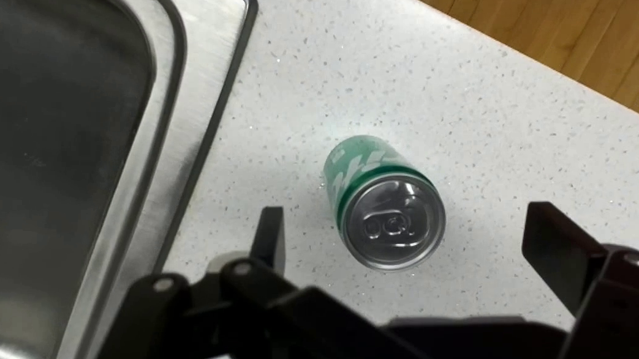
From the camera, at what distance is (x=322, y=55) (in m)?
0.30

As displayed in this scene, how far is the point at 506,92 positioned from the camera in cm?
31.9

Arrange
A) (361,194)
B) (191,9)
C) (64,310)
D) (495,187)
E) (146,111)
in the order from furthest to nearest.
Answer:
(64,310) > (495,187) > (146,111) > (191,9) > (361,194)

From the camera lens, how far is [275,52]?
300mm

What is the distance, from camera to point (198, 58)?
0.29 metres

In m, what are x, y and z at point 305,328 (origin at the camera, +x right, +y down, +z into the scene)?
(-0.003, 0.028, 0.085)

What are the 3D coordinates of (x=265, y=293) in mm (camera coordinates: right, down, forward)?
(-12, 26, 102)

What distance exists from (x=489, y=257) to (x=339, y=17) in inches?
8.51

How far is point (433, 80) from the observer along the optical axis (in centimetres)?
31.3

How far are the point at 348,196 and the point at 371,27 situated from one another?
0.440 ft

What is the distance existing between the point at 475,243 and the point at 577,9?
3.580ft

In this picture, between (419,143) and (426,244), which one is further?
(419,143)

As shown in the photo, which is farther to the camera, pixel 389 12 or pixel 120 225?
pixel 120 225

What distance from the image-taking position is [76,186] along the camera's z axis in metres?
0.44

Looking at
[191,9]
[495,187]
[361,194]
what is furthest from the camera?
[495,187]

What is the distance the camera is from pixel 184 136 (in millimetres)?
308

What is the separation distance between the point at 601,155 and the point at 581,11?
103.3cm

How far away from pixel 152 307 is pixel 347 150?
199mm

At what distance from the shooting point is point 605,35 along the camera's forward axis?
1177 millimetres

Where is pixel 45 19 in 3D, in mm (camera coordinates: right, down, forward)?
(-245, -143, 398)

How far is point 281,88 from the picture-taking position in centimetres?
30.7

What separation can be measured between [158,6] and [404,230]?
0.21m
